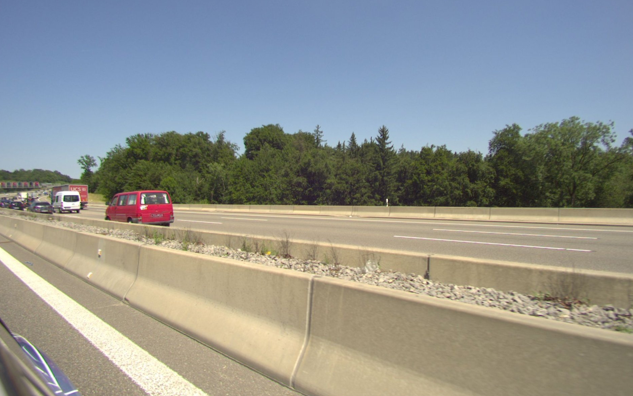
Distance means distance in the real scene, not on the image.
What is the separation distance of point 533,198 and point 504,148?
12.1 metres

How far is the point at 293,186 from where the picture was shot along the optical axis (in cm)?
7771

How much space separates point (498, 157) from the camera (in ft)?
241

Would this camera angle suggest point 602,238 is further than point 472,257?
Yes

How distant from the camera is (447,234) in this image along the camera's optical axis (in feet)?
44.8

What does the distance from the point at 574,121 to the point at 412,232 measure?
7351 centimetres

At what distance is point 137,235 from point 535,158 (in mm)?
74466

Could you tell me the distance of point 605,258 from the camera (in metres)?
8.09

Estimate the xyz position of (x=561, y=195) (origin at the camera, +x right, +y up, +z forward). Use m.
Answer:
(50.03, 0.45, 69.50)

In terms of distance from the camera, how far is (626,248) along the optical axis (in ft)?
31.9

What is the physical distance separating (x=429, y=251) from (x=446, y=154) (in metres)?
76.7

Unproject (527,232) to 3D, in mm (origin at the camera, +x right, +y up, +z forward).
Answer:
(8862, -1407, 14303)

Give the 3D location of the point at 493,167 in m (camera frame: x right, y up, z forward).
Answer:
(39.46, 6.65, 75.48)

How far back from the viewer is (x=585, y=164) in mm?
67834

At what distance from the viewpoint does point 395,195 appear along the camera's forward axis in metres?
79.9

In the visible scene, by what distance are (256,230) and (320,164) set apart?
64152mm

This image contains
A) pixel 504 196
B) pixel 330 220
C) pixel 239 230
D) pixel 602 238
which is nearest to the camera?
pixel 602 238

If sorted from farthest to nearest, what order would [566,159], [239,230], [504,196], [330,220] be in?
[504,196], [566,159], [330,220], [239,230]

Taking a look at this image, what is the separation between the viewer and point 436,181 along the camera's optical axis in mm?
75357

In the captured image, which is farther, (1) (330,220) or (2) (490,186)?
(2) (490,186)

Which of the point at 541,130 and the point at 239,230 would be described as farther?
the point at 541,130

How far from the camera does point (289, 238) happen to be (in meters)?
13.1

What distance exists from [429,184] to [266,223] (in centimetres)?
6240
